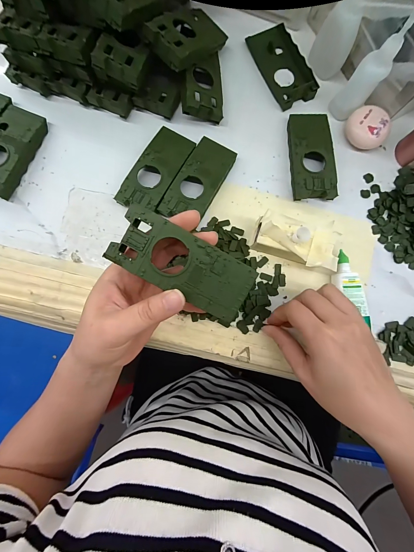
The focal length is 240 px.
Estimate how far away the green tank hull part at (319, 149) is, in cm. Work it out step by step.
Opposite edges: (308, 114), (315, 199)
Real size: about 9.9 cm
Apparent size = sqrt((315 - 308)^2 + (199 - 114)^2) = 85 px
Depth = focal length * real size / apparent size = 240 * 9.9 / 85 = 28.0 cm
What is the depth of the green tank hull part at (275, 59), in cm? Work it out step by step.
Opposite edges: (265, 30), (305, 102)
Real size: about 10.0 cm
Apparent size = sqrt((305 - 265)^2 + (102 - 30)^2) = 82 px
Depth = focal length * real size / apparent size = 240 * 10.0 / 82 = 29.3 cm
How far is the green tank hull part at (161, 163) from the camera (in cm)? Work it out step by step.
Opposite edges: (174, 131), (127, 206)
Real size: about 10.0 cm
Apparent size = sqrt((174 - 127)^2 + (206 - 131)^2) = 89 px
Depth = focal length * real size / apparent size = 240 * 10.0 / 89 = 27.0 cm
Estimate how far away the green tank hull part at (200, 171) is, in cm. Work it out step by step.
Opposite edges: (212, 140), (167, 217)
Real size: about 10.1 cm
Apparent size = sqrt((212 - 167)^2 + (217 - 140)^2) = 89 px
Depth = focal length * real size / apparent size = 240 * 10.1 / 89 = 27.2 cm
